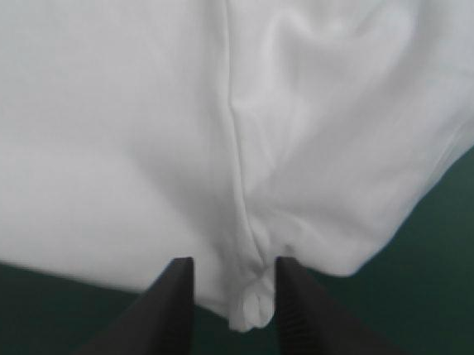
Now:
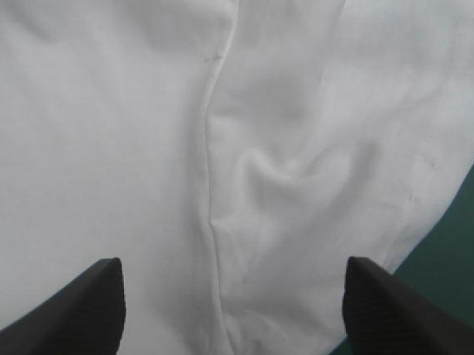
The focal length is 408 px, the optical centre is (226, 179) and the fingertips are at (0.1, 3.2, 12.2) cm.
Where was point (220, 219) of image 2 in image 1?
[243, 100]
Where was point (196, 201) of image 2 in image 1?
[214, 76]
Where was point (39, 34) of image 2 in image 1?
out of view
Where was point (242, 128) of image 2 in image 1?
out of view
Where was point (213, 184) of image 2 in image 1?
[235, 53]
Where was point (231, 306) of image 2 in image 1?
[256, 206]
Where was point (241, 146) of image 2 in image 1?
[272, 8]
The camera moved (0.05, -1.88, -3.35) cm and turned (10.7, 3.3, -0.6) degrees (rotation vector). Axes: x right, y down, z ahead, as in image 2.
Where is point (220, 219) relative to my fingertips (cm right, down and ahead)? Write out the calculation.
Same point in image 1: (243, 100)
Lens distortion: small
Without the rotation = (243, 100) rotated by (-10.7, -3.3, 0.6) degrees = (220, 177)
Shift in y = 177 − 219 = -42 px
Pixels from centre = 177 − 179 = -2 px
Depth = (focal length × move down − pixels from centre × move ahead) ÷ shift = (408 × (-1.88) − (-2) × (-3.35)) ÷ (-42) = (-767.04 − 6.7) ÷ (-42) = -773.74 ÷ (-42) = 18.4 cm
Right of the camera = (x − centre x) × depth ÷ focal length = (220 − 226) × 18.4 ÷ 408 = -0.3 cm
Down from the camera = (y − centre y) × depth ÷ focal length = (219 − 179) × 18.4 ÷ 408 = 1.8 cm
Offset = (right, down, depth) − fingertips = (-0.3, 1.8, 18.4) − (0.1, 3.2, 12.2) = (-0.4, -1.4, 6.2) cm
If I closed now, would that point be between the fingertips? no
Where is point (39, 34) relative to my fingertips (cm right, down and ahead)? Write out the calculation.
Same point in image 1: out of view, so can't triangulate
Depth by eye ≈ 19.8 cm
Right of the camera = (x − centre x) × depth ÷ focal length = (39 − 226) × 19.8 ÷ 408 = -9.1 cm
Down from the camera = (y − centre y) × depth ÷ focal length = (34 − 179) × 19.8 ÷ 408 = -7.0 cm
Offset = (right, down, depth) − fingertips = (-9.1, -7.0, 19.8) − (0.1, 3.2, 12.2) = (-9.2, -10.2, 7.6) cm
If I closed now, would that point be between the fingertips? no
